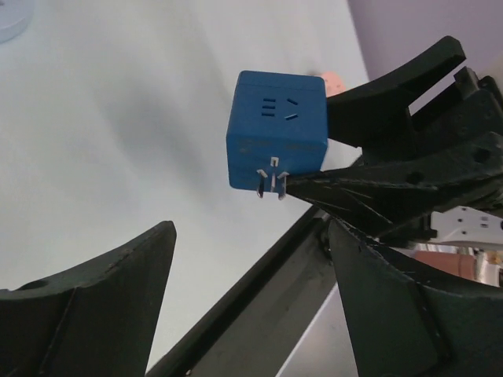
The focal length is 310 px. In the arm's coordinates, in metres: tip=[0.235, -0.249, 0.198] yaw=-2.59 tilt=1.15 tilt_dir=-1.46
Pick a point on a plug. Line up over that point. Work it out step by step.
Plug: pixel (277, 139)
Spot straight below the gripper: (112, 224)
Error right in the image ≈ 0.029 m
Error up in the image ≈ 0.050 m
Image right, in the arm's axes = (cos(yaw), sin(yaw)) = (cos(-2.59), sin(-2.59)) = (-0.852, -0.524)
Image up, in the arm's axes = (-sin(yaw), cos(yaw)) = (0.524, -0.852)
Move = error right × image right + error up × image up = 0.029 × (-0.852, -0.524) + 0.050 × (0.524, -0.852) = (0.001, -0.058) m
New position = tip + move = (0.235, -0.249) + (0.001, -0.058) = (0.236, -0.307) m
Length of the move = √(0.001² + (-0.058)²) = 0.058 m
Already lined up (within 0.02 m)? 0.058 ≥ 0.02, so no
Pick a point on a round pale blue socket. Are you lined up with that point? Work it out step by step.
Round pale blue socket: pixel (21, 16)
Spot straight below the gripper: (112, 224)
Error right in the image ≈ -0.080 m
Error up in the image ≈ 0.157 m
Image right, in the arm's axes = (cos(yaw), sin(yaw)) = (cos(-2.59), sin(-2.59)) = (-0.852, -0.524)
Image up, in the arm's axes = (-sin(yaw), cos(yaw)) = (0.524, -0.852)
Move = error right × image right + error up × image up = -0.080 × (-0.852, -0.524) + 0.157 × (0.524, -0.852) = (0.150, -0.092) m
New position = tip + move = (0.235, -0.249) + (0.150, -0.092) = (0.385, -0.341) m
Length of the move = √(0.150² + (-0.092)²) = 0.176 m
Lined up (within 0.02 m)? 0.176 ≥ 0.02, so no
